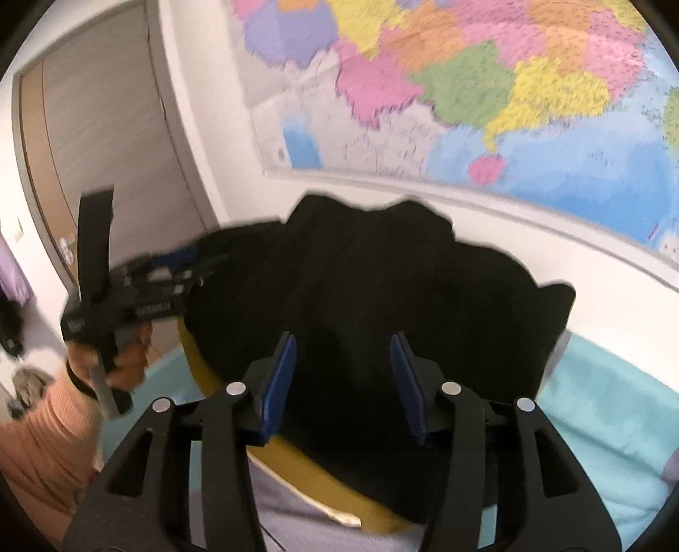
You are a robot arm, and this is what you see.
Q: Let me know the depth of the spot at 421,199.
A: 257 millimetres
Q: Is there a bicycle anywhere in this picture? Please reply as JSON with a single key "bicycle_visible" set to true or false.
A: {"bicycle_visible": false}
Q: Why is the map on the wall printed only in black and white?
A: The map isn't black and white; it's printed in colours such as pink, yellow, green, orange and blue.
Q: Which object has the greater depth, the spot at 141,370 or the spot at 307,71?
A: the spot at 307,71
Q: Determine whether the spot at 281,209 or the spot at 196,391 is closer to the camera.
A: the spot at 196,391
Q: Of the spot at 120,198 and the yellow cushion at pixel 306,471, which has the smaller depth?
A: the yellow cushion at pixel 306,471
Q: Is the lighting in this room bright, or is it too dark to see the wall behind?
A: The room is brightly lit, and the wall behind is easy to see.
